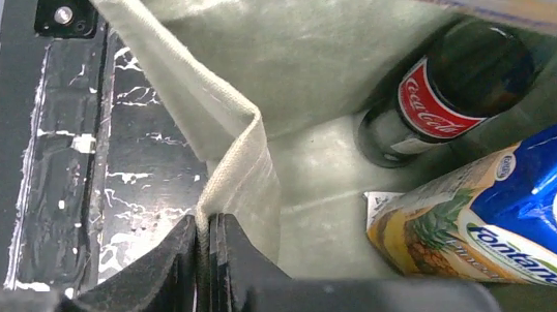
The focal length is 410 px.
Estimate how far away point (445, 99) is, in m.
0.250
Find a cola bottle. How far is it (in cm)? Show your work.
Pixel: (480, 67)
Edges: (426, 53), (481, 123)
Size in pixels = √((481 - 426)² + (123 - 53)²) = 89 px
Real size ≈ 5.5 cm
Depth = focal length · real size / size in pixels = 410 · 5.5 / 89 = 25.3 cm
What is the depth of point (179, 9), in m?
0.179
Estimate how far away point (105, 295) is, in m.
0.073
